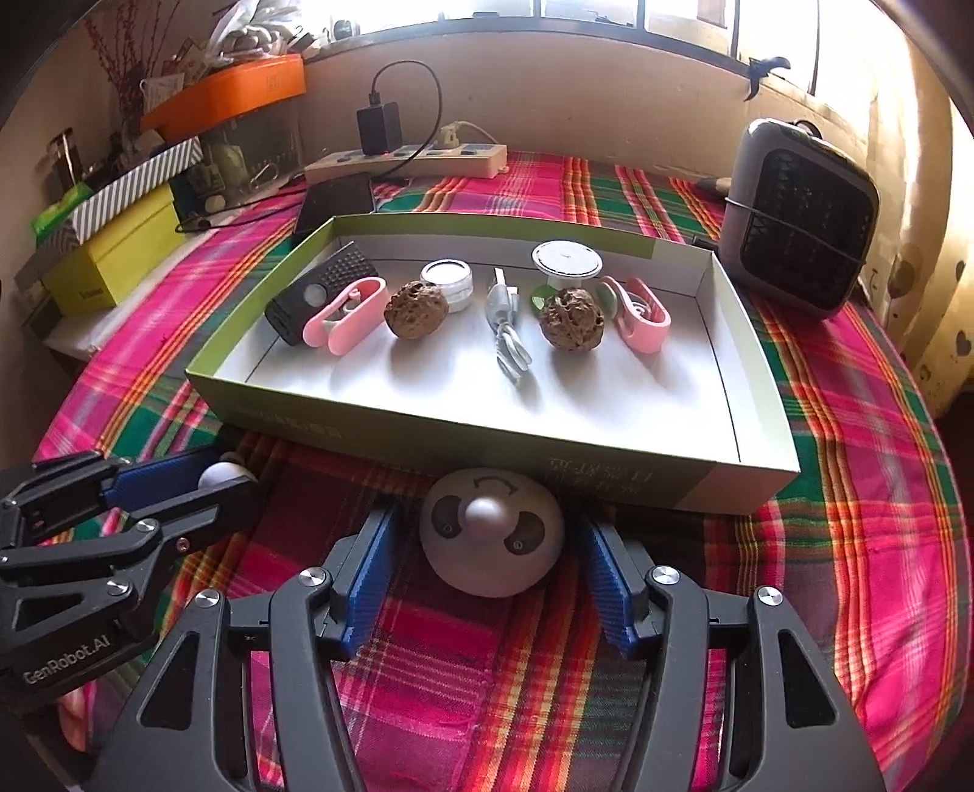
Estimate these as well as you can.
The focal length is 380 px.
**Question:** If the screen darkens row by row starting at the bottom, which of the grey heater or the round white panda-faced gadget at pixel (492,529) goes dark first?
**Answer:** the round white panda-faced gadget

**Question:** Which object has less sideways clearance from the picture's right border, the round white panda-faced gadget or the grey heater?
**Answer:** the grey heater

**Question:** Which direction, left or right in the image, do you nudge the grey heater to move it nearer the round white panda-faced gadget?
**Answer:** left

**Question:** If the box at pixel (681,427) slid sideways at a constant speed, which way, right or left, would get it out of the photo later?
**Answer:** left

